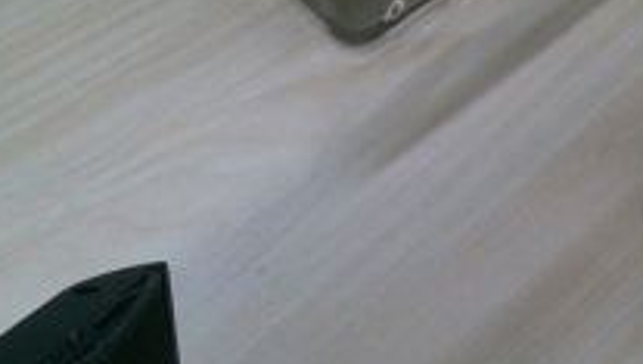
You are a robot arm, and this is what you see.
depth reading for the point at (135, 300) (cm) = 8.5
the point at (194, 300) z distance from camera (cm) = 18.6
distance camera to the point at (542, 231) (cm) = 18.8
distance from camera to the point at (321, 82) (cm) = 21.4
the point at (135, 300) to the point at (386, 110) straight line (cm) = 13.5
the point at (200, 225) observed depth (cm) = 19.6
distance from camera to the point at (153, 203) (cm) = 20.0
